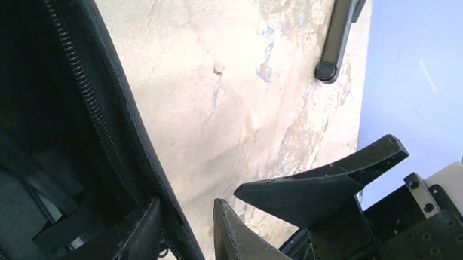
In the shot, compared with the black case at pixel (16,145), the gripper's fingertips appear lower.
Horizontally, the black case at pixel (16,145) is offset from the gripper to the left.
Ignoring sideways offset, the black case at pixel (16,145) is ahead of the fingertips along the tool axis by 3.2 cm.
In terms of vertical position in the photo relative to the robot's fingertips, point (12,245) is further down.
